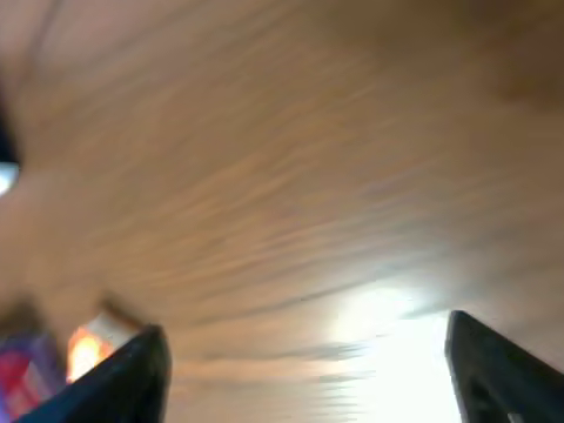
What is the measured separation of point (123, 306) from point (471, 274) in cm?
23.4

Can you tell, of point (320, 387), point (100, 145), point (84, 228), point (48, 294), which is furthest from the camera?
point (48, 294)

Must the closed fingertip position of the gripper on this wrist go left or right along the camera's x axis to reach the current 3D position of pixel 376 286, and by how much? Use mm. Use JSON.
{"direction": "right", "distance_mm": 45}

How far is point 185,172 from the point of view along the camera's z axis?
0.230 meters

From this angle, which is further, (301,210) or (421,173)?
(301,210)

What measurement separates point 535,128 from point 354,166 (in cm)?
7.7

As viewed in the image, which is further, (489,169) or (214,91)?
(214,91)

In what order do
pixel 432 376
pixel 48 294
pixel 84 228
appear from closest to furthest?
pixel 432 376
pixel 84 228
pixel 48 294

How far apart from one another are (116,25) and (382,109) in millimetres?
166

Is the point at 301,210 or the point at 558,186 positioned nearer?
the point at 558,186

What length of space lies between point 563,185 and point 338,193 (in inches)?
3.73

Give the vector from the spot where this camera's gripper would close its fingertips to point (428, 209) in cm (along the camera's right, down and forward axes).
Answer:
(6.4, -3.5, 7.8)

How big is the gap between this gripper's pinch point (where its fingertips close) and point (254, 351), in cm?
15.4

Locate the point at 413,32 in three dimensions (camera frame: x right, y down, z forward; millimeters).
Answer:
(56, -76, 159)

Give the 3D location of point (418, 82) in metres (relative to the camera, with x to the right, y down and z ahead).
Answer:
(0.060, -0.056, 0.163)

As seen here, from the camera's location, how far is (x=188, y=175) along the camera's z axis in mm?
229

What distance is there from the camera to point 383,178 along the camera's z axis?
0.586 ft

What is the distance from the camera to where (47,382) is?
32.7 centimetres

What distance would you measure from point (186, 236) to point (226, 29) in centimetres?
12.2

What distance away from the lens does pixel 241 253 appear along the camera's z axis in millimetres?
225

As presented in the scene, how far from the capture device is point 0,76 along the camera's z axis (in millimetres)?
283

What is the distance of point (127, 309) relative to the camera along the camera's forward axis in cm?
28.2

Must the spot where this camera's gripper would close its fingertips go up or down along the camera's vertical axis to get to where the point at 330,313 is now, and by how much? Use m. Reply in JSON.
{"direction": "down", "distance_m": 0.021}

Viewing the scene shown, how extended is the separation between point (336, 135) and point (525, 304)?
0.115m

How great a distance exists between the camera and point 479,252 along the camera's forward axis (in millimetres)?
167

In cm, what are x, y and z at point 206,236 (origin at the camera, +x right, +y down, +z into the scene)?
(-4.6, 1.5, 23.4)

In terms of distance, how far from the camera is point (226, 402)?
259 millimetres
